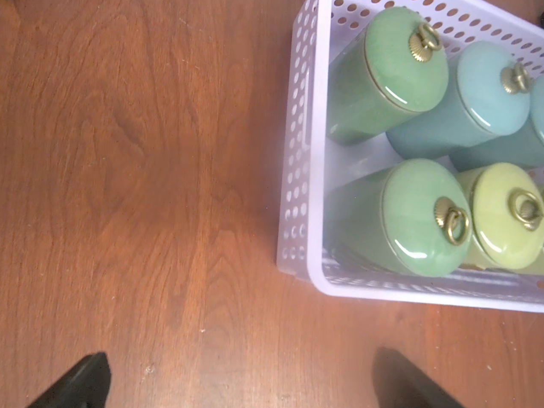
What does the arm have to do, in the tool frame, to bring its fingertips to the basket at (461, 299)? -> 6.1 inches to the right, 2.5 inches down and 3.5 inches forward
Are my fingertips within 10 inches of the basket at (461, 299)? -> Yep
